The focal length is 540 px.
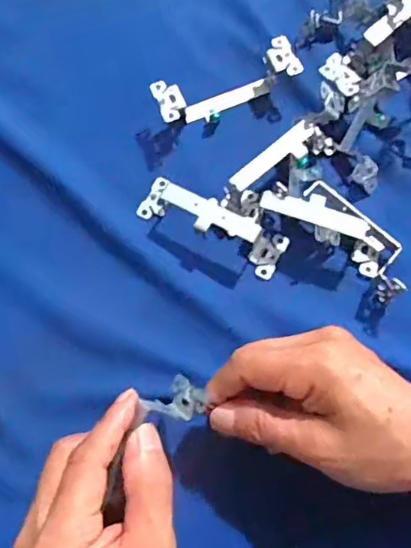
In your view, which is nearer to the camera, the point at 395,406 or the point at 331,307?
the point at 395,406

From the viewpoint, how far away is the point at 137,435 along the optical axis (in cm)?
28.4

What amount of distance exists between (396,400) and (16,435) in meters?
0.226

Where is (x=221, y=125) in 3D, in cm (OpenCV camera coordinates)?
(1.2, -11.1, 40.4)

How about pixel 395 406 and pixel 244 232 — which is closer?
pixel 395 406

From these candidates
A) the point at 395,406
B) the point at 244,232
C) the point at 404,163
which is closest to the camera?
the point at 395,406

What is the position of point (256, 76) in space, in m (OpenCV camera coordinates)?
(0.039, -0.150, 0.409)

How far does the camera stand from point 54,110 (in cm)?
40.4

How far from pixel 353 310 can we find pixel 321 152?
0.118m

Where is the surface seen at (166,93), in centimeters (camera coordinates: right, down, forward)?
(-2.8, -12.8, 38.1)

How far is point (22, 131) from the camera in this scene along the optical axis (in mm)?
399

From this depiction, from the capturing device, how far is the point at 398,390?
283mm

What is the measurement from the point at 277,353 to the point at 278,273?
0.311 ft

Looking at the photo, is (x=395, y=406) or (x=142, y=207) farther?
(x=142, y=207)

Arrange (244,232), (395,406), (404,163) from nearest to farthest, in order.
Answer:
(395,406) < (244,232) < (404,163)

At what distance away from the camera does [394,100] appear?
1.297 feet

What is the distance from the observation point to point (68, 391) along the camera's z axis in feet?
1.130

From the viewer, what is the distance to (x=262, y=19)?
422mm

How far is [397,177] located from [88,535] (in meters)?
0.299

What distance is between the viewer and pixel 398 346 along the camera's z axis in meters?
0.351

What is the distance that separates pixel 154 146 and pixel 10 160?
10.5 cm

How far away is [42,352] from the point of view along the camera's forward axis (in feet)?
1.160

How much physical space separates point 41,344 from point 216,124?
0.201m
